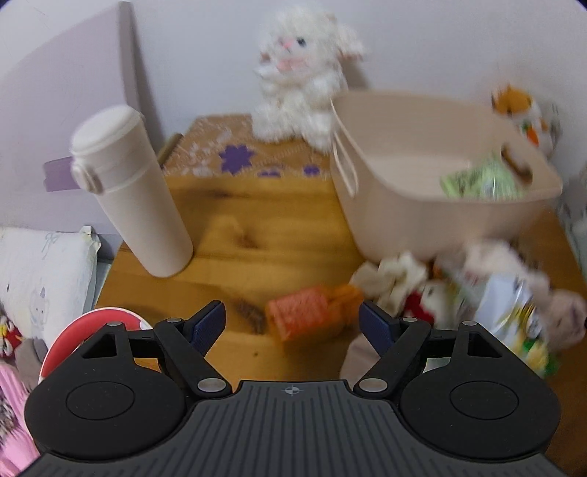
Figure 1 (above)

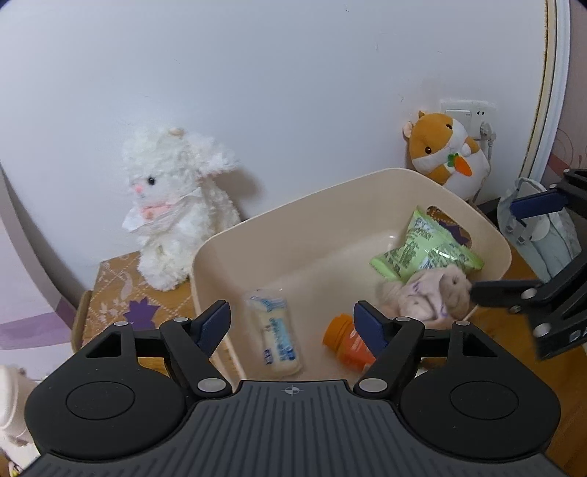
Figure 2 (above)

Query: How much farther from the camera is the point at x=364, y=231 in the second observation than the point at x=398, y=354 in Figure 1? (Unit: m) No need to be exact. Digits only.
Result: 0.31
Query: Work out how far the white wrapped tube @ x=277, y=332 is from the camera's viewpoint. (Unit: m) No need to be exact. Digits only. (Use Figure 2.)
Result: 0.30
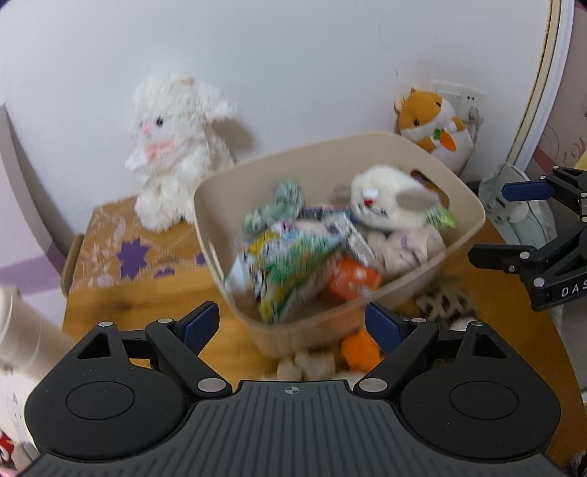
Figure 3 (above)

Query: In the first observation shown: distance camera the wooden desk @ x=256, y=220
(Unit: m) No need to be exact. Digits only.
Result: 0.34
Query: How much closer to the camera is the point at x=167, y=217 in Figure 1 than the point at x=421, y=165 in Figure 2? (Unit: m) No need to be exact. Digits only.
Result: 0.18
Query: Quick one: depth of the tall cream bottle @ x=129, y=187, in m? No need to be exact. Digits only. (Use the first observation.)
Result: 0.18
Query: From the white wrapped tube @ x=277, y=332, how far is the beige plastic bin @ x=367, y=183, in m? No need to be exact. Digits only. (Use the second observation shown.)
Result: 0.21
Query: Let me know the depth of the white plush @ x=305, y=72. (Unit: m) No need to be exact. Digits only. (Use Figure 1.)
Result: 0.33
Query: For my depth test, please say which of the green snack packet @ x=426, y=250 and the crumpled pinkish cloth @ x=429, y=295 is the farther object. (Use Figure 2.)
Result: green snack packet
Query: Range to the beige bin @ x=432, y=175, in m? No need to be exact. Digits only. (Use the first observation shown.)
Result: 0.39
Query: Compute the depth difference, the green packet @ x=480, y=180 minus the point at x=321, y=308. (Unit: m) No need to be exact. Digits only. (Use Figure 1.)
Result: 0.08
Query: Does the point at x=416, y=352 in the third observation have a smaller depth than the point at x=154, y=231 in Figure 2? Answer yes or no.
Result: yes
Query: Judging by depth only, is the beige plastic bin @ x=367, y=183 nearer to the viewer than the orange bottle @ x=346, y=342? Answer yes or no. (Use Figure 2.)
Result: no
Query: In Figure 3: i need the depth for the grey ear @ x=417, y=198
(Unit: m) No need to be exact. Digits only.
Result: 0.27
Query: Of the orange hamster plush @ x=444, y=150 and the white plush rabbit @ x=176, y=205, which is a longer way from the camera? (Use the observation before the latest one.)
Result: orange hamster plush
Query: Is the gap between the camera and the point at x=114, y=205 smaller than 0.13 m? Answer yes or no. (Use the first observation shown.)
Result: no
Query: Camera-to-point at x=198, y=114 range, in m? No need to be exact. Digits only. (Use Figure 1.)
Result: 0.51
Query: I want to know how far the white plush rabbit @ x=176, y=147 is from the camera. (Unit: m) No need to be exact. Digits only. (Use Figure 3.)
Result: 0.31
